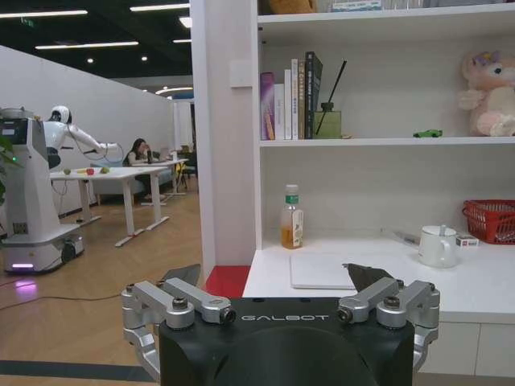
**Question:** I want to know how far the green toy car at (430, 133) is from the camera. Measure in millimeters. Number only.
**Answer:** 961

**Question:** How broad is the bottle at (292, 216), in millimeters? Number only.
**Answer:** 68

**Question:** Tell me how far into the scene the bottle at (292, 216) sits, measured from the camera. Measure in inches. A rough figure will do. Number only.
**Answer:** 39

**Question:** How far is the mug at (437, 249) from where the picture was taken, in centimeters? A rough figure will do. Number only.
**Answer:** 84

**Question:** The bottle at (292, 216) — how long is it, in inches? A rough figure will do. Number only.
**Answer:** 8

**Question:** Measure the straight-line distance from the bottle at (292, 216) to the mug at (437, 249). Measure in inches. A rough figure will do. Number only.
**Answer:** 16

